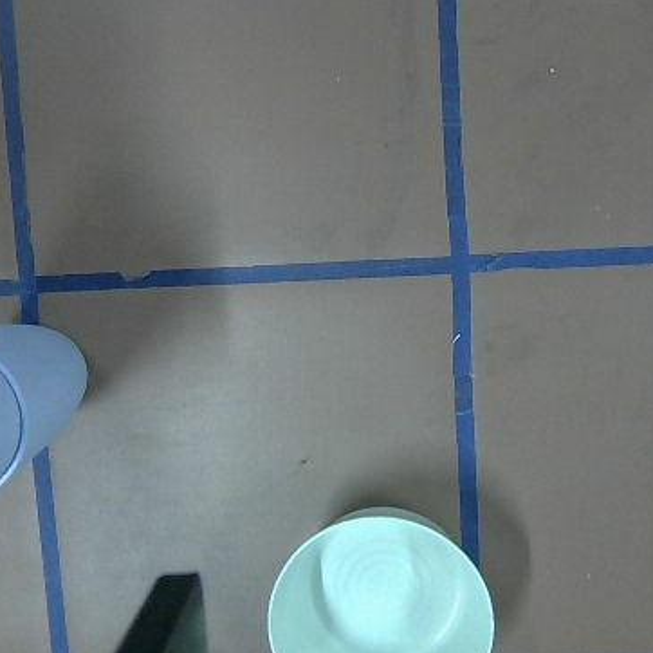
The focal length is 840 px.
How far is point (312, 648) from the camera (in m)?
0.472
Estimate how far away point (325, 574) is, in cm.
48.3
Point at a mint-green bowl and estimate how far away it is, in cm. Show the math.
Pixel: (381, 623)
Endpoints: (269, 613), (491, 613)
Span in pixels = 491 - 269 = 222 px
True span: about 11.8 cm
Distance from the camera = focal length * true span / span in pixels = 840 * 11.8 / 222 = 44.6 cm
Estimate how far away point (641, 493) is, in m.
0.472
